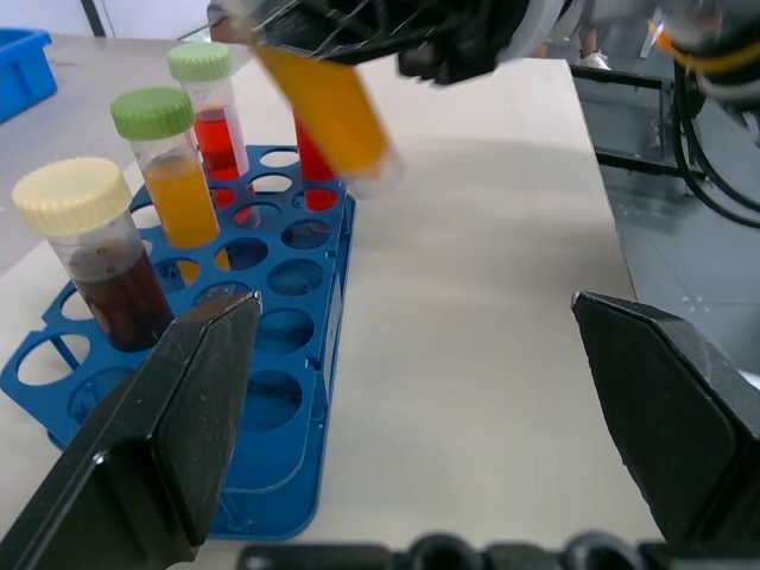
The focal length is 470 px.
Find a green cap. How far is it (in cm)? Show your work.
Pixel: (151, 113)
Opposite edges: (116, 122), (190, 103)
Size in the image = √((190 − 116)² + (122 − 103)²) = 76 px
Actual size ≈ 3.2 cm
Distance = focal length × actual size ÷ size in the image = 470 × 3.2 ÷ 76 = 19.8 cm
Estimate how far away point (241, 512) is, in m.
0.175
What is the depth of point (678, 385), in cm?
6.8
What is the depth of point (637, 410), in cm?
7.9
